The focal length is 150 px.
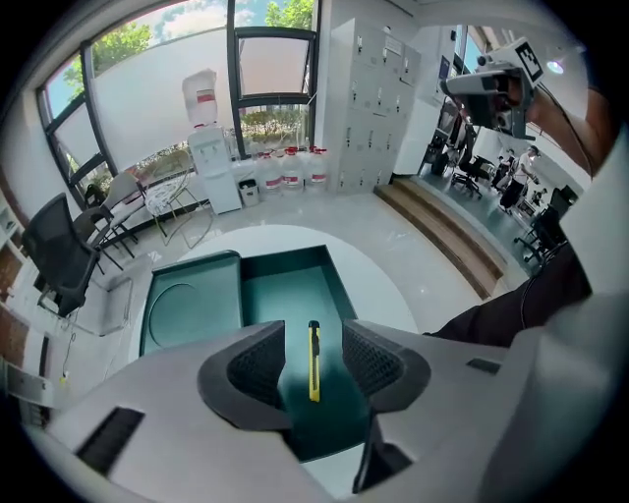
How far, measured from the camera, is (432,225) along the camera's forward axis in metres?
1.460

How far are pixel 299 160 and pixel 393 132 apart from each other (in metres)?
1.262

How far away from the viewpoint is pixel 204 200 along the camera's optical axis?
5.355 ft

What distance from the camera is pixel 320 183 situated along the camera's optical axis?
1.875 meters

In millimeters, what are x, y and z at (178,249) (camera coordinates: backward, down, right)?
(-1217, 5, -1408)

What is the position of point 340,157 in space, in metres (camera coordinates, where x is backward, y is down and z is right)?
(-1.521, -1.036, 0.294)

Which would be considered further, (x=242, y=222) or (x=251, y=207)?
(x=251, y=207)

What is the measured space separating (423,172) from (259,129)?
2.840 metres

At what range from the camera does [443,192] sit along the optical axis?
174.3cm

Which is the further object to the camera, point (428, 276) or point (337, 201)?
point (337, 201)

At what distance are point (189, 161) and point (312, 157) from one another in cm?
174.5

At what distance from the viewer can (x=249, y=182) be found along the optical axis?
1.694m

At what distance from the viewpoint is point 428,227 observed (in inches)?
56.54

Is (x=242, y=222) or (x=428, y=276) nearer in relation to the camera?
(x=428, y=276)

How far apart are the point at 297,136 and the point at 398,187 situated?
5.599ft

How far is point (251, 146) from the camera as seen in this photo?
173.0 cm

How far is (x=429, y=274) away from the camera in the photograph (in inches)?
45.26

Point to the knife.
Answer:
(314, 360)
